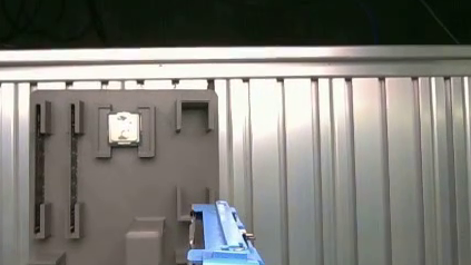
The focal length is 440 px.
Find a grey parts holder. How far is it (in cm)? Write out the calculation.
Pixel: (123, 160)
Opposite edges: (31, 189), (217, 189)
Apparent span = 217 − 31 = 186 px
Real span ≈ 19.8 cm
Depth = focal length × real span ÷ apparent span = 440 × 19.8 ÷ 186 = 46.8 cm
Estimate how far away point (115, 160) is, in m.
0.482
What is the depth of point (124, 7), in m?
1.351
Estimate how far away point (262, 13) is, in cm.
137.3
